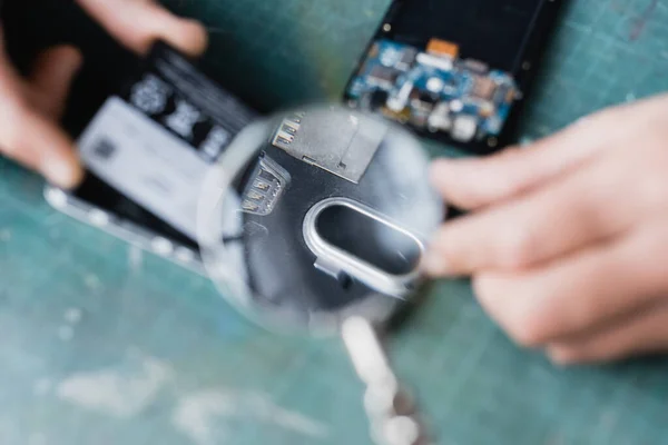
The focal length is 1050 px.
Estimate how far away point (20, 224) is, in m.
0.378
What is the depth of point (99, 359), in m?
0.359
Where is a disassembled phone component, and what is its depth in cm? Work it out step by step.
Position in the image: (435, 90)
Endpoints: (360, 72), (511, 106)
Size in pixels = √((511 − 360)² + (106 − 72)²) = 155 px
Physical size ≈ 5.5 cm
Distance from the camera = focal length × physical size / size in pixels = 1050 × 5.5 / 155 = 37.3 cm
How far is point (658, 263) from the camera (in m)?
0.302
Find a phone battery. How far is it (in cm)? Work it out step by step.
Position in the image: (163, 136)
Endpoints: (136, 203), (194, 65)
Size in pixels = √((194 − 136)² + (203 − 65)²) = 150 px
Physical size ≈ 5.2 cm
Distance from the camera = focal length × physical size / size in pixels = 1050 × 5.2 / 150 = 36.4 cm
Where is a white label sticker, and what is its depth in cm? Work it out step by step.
Position in the image: (145, 164)
Endpoints: (95, 118), (196, 209)
Size in pixels = √((196 − 95)² + (209 − 118)²) = 136 px
Physical size ≈ 4.7 cm
Distance from the camera = focal length × physical size / size in pixels = 1050 × 4.7 / 136 = 36.3 cm
